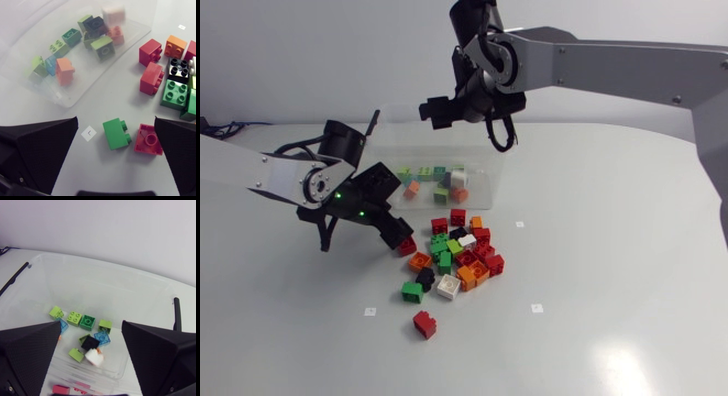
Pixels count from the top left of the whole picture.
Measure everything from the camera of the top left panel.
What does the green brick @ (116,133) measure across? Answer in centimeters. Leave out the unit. 2.1
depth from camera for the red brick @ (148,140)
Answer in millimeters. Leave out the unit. 127
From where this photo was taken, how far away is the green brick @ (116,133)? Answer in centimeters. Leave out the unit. 12.3
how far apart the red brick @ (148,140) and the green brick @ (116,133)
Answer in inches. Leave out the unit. 1.5
